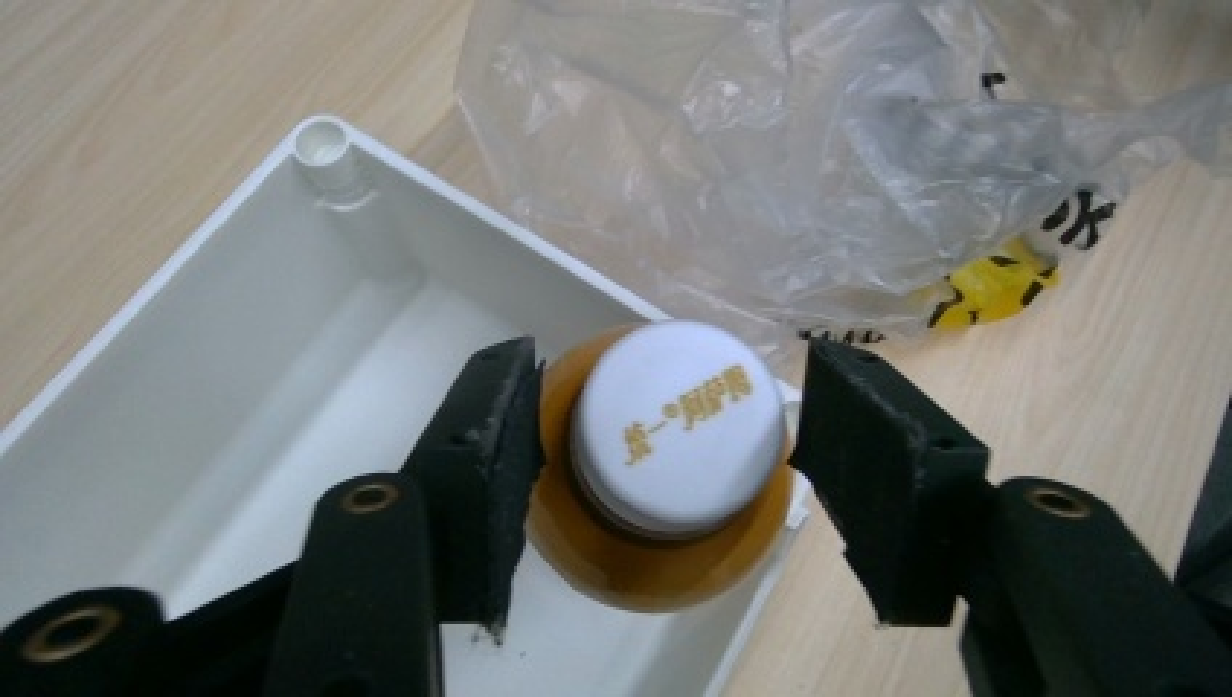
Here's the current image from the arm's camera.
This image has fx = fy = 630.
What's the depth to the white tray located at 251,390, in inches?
I'd say 9 in.
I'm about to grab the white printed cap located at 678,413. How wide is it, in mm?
My estimate is 27 mm.
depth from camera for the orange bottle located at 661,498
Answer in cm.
I'd say 8 cm.
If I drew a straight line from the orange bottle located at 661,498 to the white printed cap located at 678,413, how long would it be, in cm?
My estimate is 1 cm.
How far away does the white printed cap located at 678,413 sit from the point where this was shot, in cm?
About 9 cm.
